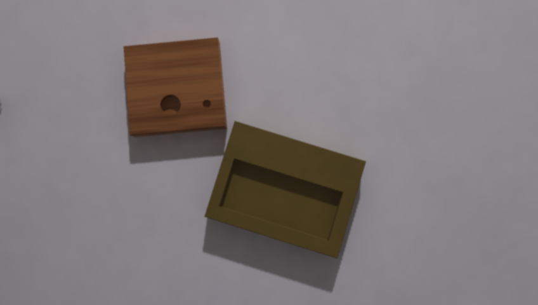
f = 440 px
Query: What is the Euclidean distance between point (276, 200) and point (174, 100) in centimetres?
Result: 11
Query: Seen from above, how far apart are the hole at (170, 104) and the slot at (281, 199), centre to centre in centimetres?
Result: 11
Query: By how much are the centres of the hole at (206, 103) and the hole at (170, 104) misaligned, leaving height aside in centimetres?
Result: 3
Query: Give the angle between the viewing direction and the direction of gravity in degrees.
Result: 4
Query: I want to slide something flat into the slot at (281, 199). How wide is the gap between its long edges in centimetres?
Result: 4
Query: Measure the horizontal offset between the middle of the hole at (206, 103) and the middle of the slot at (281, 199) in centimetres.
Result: 9
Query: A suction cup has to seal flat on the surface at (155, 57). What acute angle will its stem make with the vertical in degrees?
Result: 0
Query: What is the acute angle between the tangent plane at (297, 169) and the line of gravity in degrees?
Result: 90
